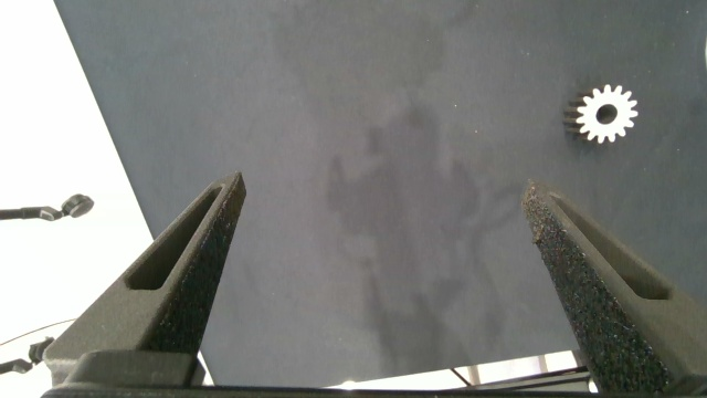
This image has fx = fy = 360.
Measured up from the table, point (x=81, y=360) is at 27.9 centimetres.
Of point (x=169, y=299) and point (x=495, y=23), point (x=495, y=23) is lower.
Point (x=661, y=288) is 24.3 centimetres above the table.
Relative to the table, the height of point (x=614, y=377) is 25.3 centimetres.
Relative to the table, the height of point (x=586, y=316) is 24.0 centimetres.
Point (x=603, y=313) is 24.6 centimetres above the table.
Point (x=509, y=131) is 0.0 centimetres above the table.
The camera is 32.5 centimetres above the table.
